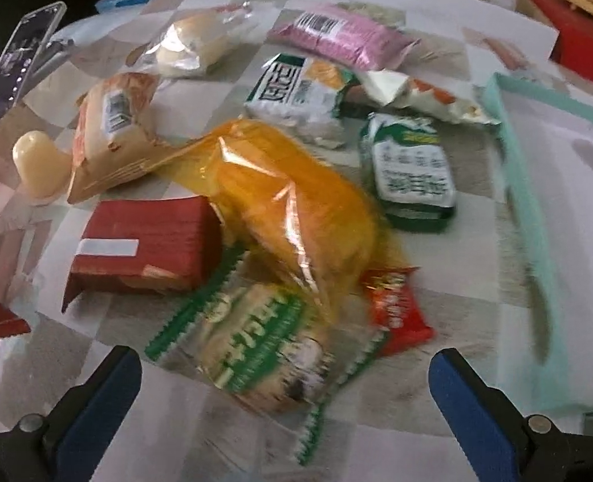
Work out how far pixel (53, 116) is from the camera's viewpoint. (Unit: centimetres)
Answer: Roughly 22.6 cm.
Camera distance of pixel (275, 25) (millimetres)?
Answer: Roughly 288 mm.
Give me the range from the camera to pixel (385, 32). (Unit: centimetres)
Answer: Roughly 22.8 cm.
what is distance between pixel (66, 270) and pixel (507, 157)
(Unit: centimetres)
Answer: Roughly 26.8 cm.
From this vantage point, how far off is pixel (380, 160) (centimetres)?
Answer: Roughly 16.7 cm.
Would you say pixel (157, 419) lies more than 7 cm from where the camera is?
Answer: Yes.
